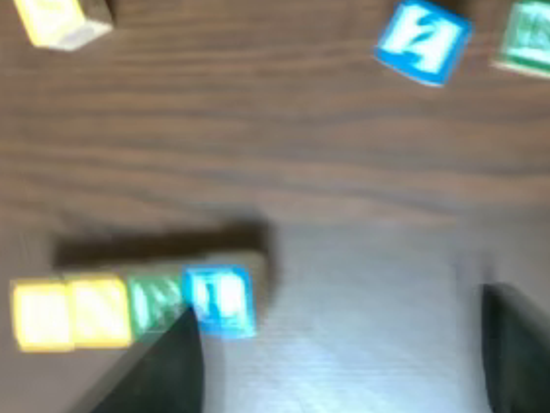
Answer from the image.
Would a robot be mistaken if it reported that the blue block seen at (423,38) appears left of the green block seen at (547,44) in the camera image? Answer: No.
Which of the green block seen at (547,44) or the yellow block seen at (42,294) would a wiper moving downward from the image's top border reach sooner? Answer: The green block.
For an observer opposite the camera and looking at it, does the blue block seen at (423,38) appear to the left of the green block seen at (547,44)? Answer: No.
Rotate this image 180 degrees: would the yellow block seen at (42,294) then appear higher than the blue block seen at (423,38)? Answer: Yes.
